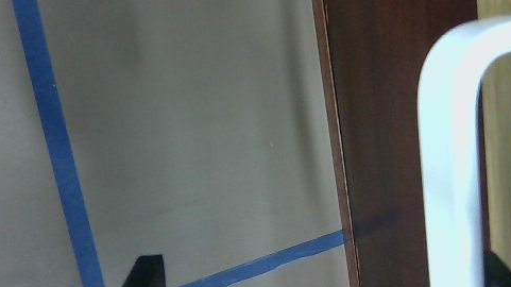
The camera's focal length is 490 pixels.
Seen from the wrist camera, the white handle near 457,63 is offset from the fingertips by 3.4 centimetres to the right.
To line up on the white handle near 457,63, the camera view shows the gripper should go up.
